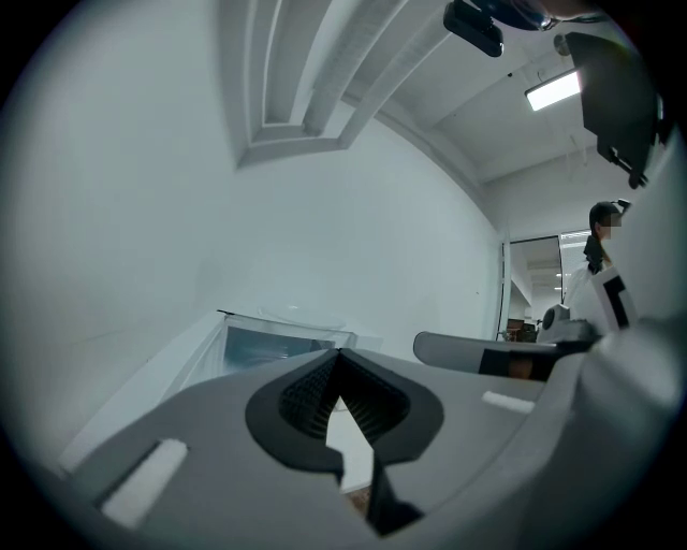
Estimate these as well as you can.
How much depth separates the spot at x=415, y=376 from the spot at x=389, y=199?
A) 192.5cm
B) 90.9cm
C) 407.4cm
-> B) 90.9cm
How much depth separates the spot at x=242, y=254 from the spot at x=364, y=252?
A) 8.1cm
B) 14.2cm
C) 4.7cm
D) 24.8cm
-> D) 24.8cm
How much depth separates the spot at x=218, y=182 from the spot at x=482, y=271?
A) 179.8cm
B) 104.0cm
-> B) 104.0cm
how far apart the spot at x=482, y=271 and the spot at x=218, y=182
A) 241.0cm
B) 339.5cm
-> A) 241.0cm
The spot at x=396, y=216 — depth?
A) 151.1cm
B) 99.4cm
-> B) 99.4cm
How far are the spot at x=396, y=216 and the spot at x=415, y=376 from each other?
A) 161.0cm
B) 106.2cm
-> B) 106.2cm
